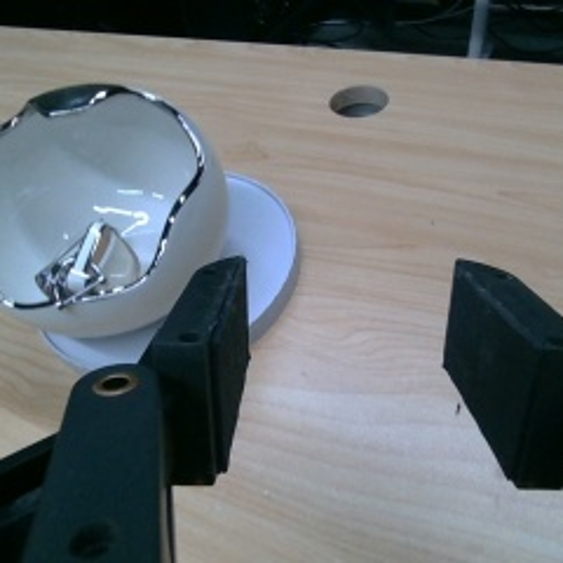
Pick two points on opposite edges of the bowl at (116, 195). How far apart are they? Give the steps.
Real size ≈ 12.5 cm
Edge pixels: (2, 304), (180, 111)
Size in pixels = √((180 − 2)² + (304 − 111)²) = 263 px
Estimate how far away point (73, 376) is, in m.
0.289
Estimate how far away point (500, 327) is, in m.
0.081
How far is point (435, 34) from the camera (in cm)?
173.6
